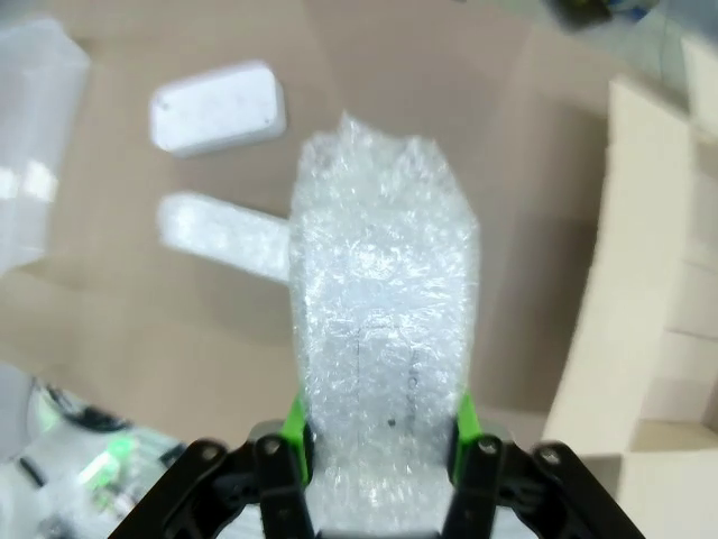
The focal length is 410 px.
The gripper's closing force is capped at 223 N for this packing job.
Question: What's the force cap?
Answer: 223 N

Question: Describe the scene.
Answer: A gripper with green fingertips holds a bubble-wrapped package over a brown surface. Two white items lie to the left of it, with a translucent plastic container at the left edge. An open cardboard box is on the right.

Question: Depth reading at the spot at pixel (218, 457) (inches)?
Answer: approximately 3.7in

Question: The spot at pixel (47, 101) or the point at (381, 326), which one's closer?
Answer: the point at (381, 326)

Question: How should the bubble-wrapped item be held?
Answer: Grip it gently but firmly by its sides, so the wrap doesn't slip or tear.

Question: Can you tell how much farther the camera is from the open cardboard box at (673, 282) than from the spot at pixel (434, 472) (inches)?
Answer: approximately 7.4in

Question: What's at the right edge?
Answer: It's an open cardboard box, only partly in view.

